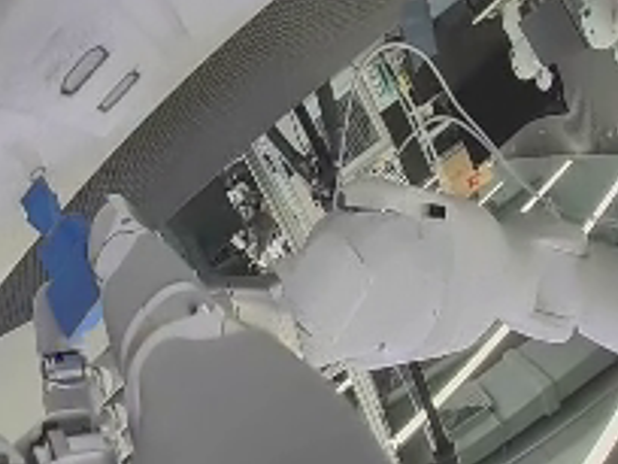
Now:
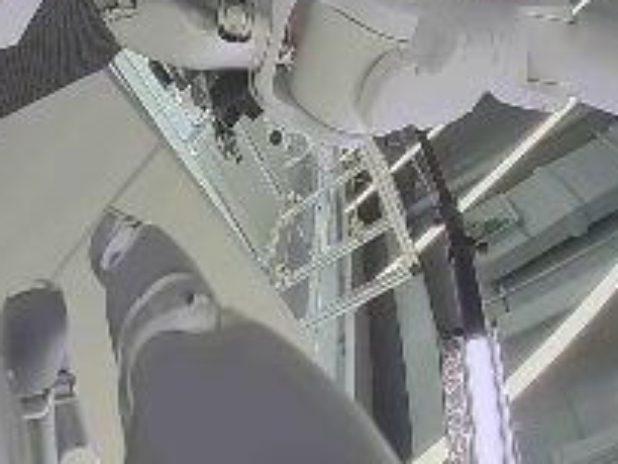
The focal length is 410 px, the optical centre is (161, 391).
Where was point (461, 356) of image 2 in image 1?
out of view
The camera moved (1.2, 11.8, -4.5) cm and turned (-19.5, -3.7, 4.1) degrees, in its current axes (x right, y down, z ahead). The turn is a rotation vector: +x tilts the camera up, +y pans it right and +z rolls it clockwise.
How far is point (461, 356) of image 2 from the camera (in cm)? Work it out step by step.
Same point in image 1: out of view, so can't triangulate
Depth by eye ≈ 59.2 cm
